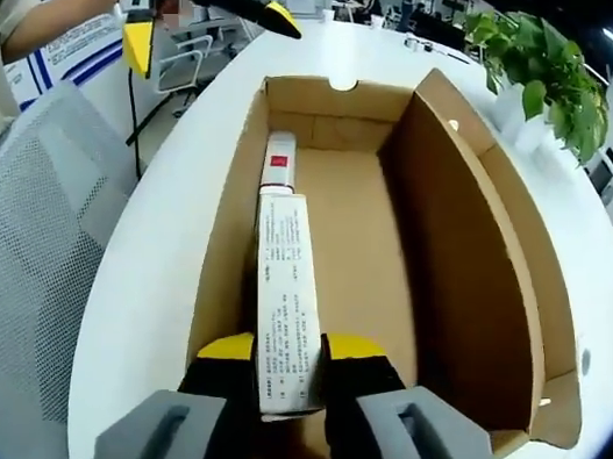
I'm wondering whether the white carton at x=287, y=344 is less wide than 0.57 inches. (Y/N)
=> N.
